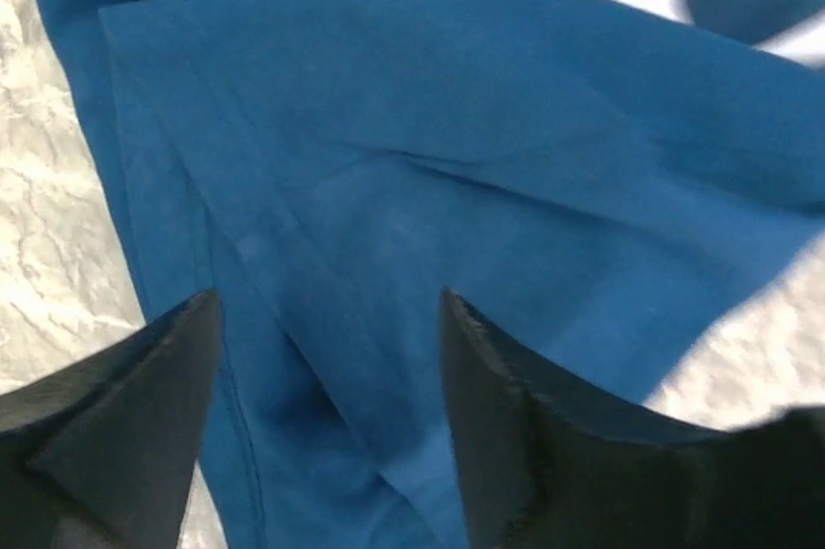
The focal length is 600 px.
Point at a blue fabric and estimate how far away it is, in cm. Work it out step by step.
Position in the image: (326, 146)
Opposite edges: (129, 261), (755, 51)
Size in the image = sqrt((755 - 129)^2 + (261 - 51)^2) = 660 px
Real size: about 21.3 cm
Depth = focal length * real size / size in the image = 600 * 21.3 / 660 = 19.4 cm
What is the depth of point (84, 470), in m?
0.07
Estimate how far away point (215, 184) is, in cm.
20.1
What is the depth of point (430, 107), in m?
0.18
